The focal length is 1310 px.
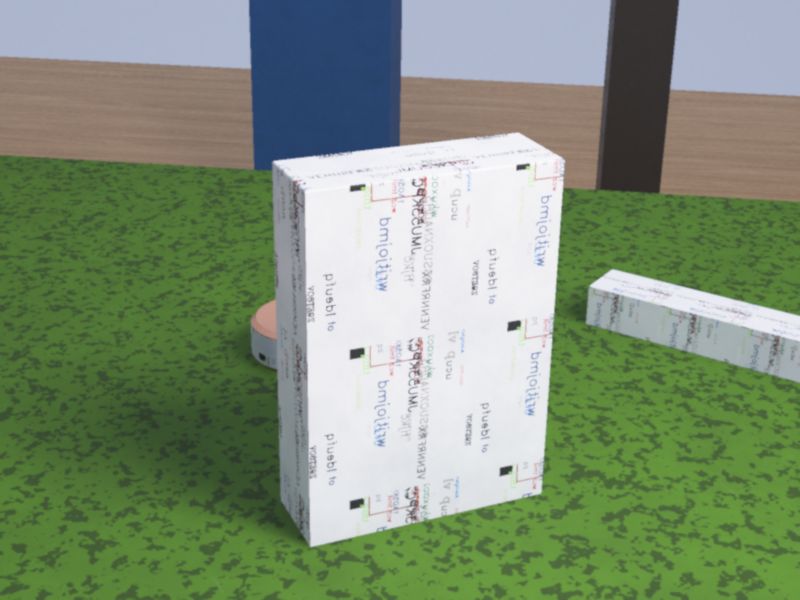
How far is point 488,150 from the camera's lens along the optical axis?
801 millimetres

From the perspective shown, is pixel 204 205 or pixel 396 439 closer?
pixel 396 439

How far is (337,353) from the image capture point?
0.78m

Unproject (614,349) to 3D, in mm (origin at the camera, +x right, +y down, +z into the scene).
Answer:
(179, 41, 1090)

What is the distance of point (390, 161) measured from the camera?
77.8 centimetres

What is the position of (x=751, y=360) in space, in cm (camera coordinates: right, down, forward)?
(28.4, 4.9, 105.6)

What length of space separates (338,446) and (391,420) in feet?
0.12

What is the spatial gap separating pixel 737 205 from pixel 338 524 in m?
0.76

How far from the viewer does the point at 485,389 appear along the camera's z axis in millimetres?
832

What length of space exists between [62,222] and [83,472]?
497mm

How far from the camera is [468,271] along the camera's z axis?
79.2cm

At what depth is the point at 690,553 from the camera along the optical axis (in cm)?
82.5

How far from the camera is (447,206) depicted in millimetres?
768

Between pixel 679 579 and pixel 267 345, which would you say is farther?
pixel 267 345

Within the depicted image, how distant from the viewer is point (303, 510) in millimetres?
826

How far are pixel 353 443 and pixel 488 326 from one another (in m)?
0.11

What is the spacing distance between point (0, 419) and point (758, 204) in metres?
0.84

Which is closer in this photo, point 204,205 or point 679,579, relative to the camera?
point 679,579

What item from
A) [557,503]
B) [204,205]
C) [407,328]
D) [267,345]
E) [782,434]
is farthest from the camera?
[204,205]

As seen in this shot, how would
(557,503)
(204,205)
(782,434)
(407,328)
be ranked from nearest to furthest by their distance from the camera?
(407,328) < (557,503) < (782,434) < (204,205)

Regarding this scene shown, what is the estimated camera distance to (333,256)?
2.462 feet

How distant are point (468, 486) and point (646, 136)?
5.870 ft

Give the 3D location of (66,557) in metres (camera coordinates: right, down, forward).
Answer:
(-0.207, 0.160, 0.811)
